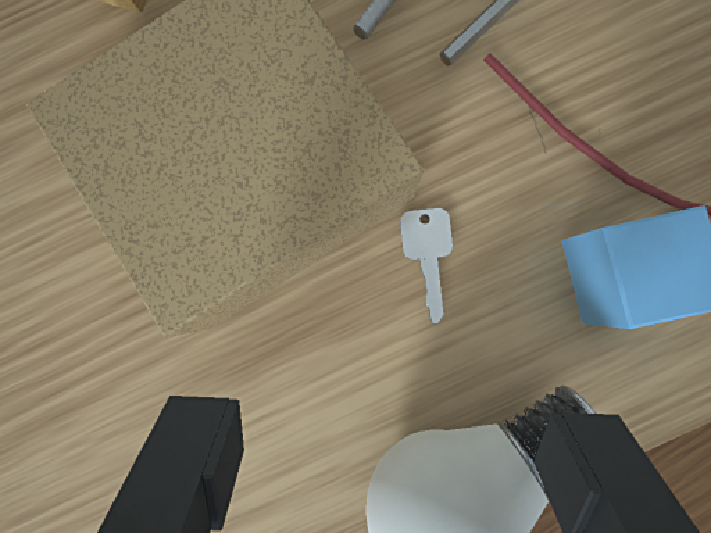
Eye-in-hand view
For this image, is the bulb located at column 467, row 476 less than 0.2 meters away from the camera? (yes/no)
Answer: Yes
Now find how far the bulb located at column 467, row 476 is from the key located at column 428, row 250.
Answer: 0.079 meters
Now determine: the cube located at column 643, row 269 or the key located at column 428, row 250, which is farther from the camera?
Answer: The key
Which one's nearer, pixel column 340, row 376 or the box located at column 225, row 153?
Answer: The box located at column 225, row 153
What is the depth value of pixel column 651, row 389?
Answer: 0.162 meters
